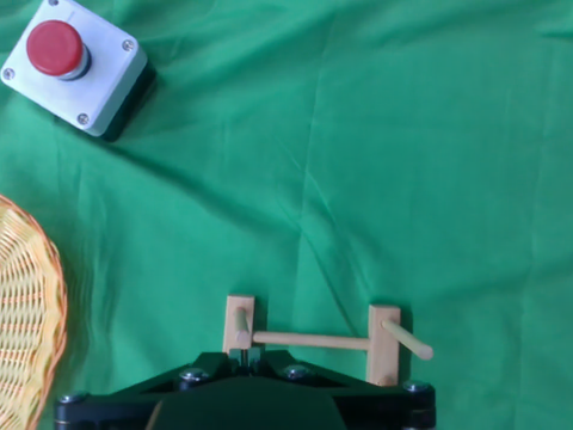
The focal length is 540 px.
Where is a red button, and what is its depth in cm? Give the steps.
Position in the image: (55, 45)
Opposite edges: (26, 48), (82, 48)
Size in pixels = 82 - 26 = 56 px
Actual size ~ 3.4 cm
Depth = focal length * actual size / size in pixels = 540 * 3.4 / 56 = 32.8 cm
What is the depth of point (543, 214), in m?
0.43
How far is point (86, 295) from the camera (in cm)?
42.3
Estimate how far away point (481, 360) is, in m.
0.42
